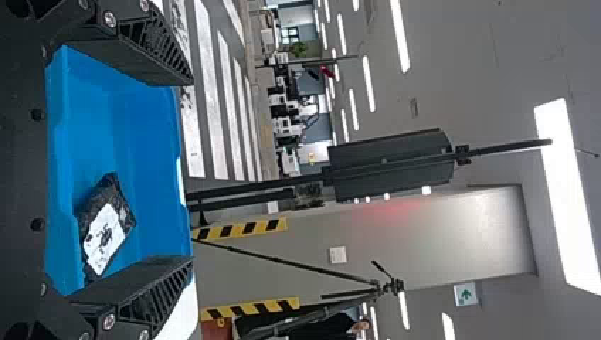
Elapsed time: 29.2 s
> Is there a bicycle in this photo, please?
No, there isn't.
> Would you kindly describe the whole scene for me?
The view is turned on its side and shows a large indoor space with bright strip lights on the ceiling, desks in the background and a floor with white stripes. Near the camera there is a blue bin holding a dark packet with a white label. Tripods or stands and yellow-and-black striped markings can be seen further back.
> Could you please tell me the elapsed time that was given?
29.2 s
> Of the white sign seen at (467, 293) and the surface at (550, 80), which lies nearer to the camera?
That's the surface at (550, 80).
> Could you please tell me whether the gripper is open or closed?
The gripper is open, with its two black fingers held apart.
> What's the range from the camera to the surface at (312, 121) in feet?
The camera is 28.1 ft from the surface at (312, 121).
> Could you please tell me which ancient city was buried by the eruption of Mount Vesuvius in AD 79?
Pompeii was buried by that eruption, along with nearby towns such as Herculaneum.
